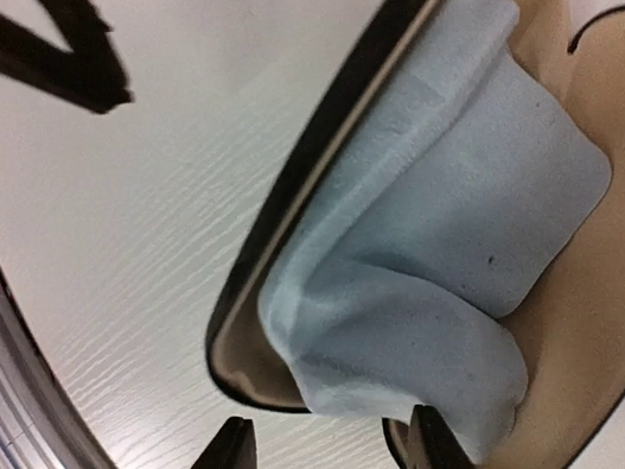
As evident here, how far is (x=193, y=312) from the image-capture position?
0.496 feet

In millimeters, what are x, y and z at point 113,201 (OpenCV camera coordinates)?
(-84, -14, 157)

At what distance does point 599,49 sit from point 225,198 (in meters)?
0.14

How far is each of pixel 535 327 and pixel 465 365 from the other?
0.03 meters

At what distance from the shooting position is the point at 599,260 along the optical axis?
0.295ft

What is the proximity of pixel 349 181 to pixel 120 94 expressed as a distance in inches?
2.28

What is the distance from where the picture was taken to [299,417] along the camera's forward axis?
144 millimetres

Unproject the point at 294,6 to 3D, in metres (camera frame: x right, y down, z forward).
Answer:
(-0.007, -0.080, 0.129)

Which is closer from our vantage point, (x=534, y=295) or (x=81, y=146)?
(x=534, y=295)

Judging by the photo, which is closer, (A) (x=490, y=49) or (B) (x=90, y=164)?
(A) (x=490, y=49)

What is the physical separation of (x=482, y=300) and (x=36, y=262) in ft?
0.66

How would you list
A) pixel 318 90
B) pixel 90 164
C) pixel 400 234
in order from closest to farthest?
1. pixel 400 234
2. pixel 318 90
3. pixel 90 164

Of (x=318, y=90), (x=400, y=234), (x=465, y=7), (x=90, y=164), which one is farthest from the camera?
(x=90, y=164)

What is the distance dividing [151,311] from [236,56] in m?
0.10

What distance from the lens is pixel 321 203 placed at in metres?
0.09

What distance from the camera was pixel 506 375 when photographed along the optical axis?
3.80 inches

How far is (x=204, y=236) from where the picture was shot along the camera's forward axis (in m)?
0.15

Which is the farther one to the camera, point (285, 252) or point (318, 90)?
point (318, 90)

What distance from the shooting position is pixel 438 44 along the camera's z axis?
8.1cm

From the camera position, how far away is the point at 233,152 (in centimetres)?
14.0

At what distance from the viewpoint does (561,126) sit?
9.8 centimetres

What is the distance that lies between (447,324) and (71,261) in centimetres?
16.3

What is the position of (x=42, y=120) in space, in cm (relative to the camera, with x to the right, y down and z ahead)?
(-13.5, -5.6, 16.7)
